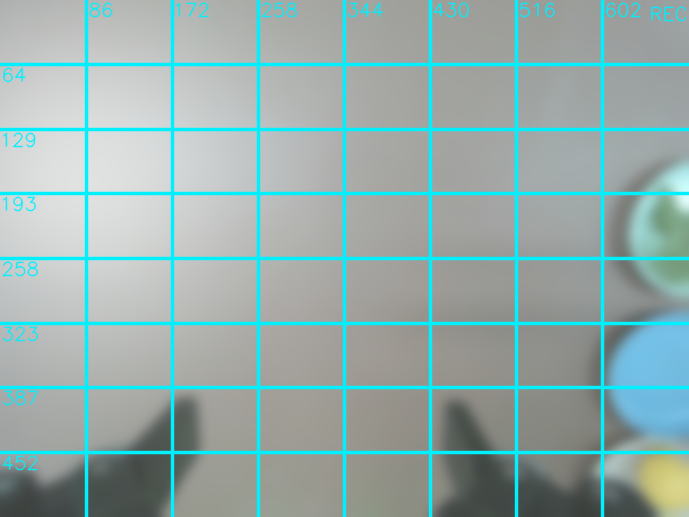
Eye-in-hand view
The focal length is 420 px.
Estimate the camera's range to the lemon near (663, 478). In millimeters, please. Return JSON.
{"value_mm": 635}
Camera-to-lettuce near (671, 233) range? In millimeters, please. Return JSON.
{"value_mm": 595}
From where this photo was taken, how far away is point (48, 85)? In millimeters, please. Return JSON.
{"value_mm": 591}
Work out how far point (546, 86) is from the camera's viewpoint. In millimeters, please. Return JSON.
{"value_mm": 576}
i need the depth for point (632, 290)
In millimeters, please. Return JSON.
{"value_mm": 617}
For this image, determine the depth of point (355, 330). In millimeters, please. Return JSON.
{"value_mm": 636}
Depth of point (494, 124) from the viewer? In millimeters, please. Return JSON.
{"value_mm": 585}
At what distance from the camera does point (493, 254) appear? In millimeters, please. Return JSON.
{"value_mm": 614}
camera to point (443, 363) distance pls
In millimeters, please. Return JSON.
{"value_mm": 641}
